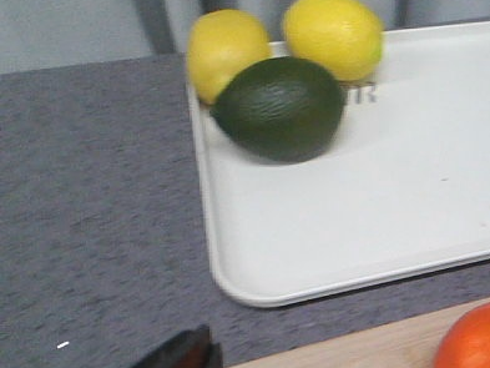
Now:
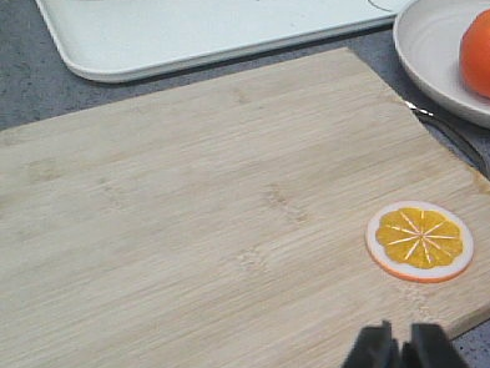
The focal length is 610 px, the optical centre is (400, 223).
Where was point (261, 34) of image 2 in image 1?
[444, 239]
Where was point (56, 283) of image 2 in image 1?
out of view
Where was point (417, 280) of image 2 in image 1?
out of view
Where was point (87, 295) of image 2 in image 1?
out of view
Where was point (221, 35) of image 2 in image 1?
[396, 237]
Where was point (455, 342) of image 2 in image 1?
out of view
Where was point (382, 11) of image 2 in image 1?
out of view
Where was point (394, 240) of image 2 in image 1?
out of view
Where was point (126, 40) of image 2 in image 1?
[288, 236]
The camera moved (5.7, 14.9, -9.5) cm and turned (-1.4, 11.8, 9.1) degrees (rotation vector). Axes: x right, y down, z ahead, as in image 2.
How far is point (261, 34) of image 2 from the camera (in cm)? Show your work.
In image 1: (444, 239)
Lens distortion: small
With the camera's turn undone = (444, 239) rotated by (1.4, -11.8, -9.1) degrees = (319, 227)
Parallax in y = 227 − 34 = 193 px
Pixels from centre = 227 − 223 = 4 px
Depth = (focal length × move down − pixels from centre × move ahead) / parallax = (610 × 14.9 − 4 × (-9.5)) / 193 = (9089 − (-38)) / 193 = 9127 / 193 = 47.3 cm
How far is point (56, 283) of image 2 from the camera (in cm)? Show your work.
In image 1: out of view, so can't triangulate
Estimated depth ≈ 28.5 cm
